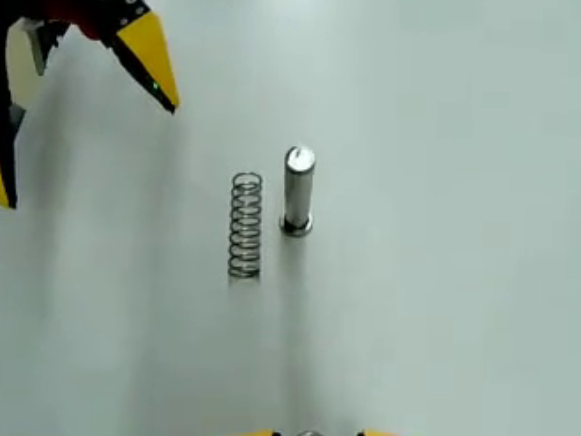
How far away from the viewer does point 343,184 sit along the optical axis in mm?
200

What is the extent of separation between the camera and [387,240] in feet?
0.61

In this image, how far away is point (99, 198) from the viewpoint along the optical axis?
0.643 ft

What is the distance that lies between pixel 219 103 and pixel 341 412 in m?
0.19

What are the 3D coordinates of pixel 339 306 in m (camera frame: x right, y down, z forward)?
(0.023, 0.042, 0.172)

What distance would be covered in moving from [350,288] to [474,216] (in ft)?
0.28

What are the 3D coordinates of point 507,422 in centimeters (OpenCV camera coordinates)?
(10.9, 10.2, 14.5)

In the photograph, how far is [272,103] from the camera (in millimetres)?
224

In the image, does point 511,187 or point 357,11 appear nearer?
point 511,187

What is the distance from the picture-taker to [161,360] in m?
0.16

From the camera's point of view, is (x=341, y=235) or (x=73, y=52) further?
(x=73, y=52)

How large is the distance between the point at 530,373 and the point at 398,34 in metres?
0.25

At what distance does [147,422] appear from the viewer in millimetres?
146

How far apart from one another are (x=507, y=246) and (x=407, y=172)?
72mm

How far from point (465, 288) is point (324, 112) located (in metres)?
0.13

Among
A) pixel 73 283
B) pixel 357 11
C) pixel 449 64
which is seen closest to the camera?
pixel 73 283

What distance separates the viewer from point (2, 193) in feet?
0.41

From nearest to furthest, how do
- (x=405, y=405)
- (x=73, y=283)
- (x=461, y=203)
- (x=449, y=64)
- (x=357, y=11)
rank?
(x=405, y=405)
(x=73, y=283)
(x=461, y=203)
(x=449, y=64)
(x=357, y=11)

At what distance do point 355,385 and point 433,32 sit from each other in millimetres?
270

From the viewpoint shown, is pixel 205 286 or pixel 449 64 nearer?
pixel 205 286

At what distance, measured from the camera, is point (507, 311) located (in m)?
0.17

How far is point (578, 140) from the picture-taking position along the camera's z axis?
0.23m

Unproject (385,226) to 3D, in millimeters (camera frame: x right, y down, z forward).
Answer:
(49, 4, 189)
